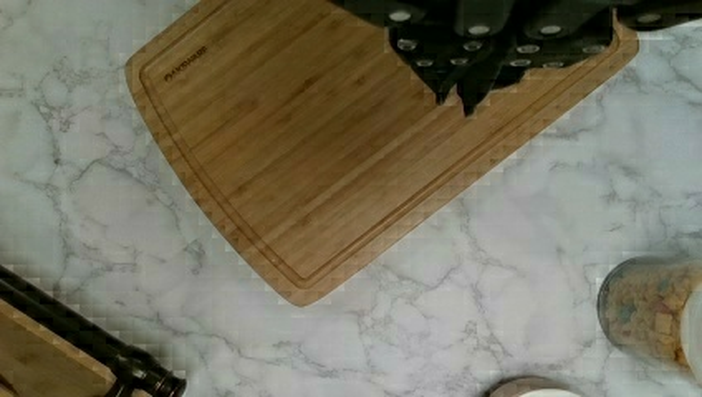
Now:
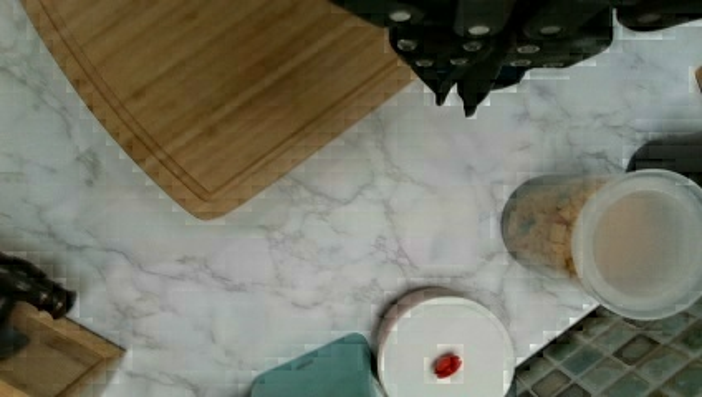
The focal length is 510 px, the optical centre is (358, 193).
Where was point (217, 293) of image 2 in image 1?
[310, 379]
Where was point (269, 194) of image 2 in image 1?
[358, 279]
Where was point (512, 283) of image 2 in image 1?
[614, 371]
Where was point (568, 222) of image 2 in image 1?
[674, 312]
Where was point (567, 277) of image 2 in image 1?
[677, 370]
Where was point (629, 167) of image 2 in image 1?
out of view
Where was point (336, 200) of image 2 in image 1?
[424, 285]
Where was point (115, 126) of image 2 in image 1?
[219, 219]
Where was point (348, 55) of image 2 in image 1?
[432, 145]
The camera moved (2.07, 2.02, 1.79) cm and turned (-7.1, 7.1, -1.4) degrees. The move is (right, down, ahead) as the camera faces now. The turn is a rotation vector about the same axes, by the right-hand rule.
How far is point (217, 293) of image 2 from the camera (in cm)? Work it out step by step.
Same point in image 1: (310, 379)
Lens distortion: small
Without the rotation = (310, 379) rotated by (7.1, -7.1, 1.4) degrees = (244, 311)
Disparity in x = 244 − 217 = 27 px
Pixels from centre = 244 − 358 = -114 px
Depth = (focal length × move right − pixels from centre × move ahead) ÷ disparity = (510 × 2.07 − (-114) × 1.79) ÷ 27 = (1055.7 − (-204.06)) ÷ 27 = 1259.76 ÷ 27 = 46.7 cm
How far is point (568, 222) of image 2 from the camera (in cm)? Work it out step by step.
Same point in image 1: (674, 312)
Lens distortion: small
Without the rotation = (674, 312) rotated by (7.1, -7.1, 1.4) degrees = (585, 248)
Disparity in y = 248 − 222 = 26 px
Pixels from centre = 248 − 193 = 55 px
Depth = (focal length × move down − pixels from centre × move ahead) ÷ disparity = (510 × 2.02 − 55 × 1.79) ÷ 26 = (1030.2 − 98.45) ÷ 26 = 931.75 ÷ 26 = 35.8 cm
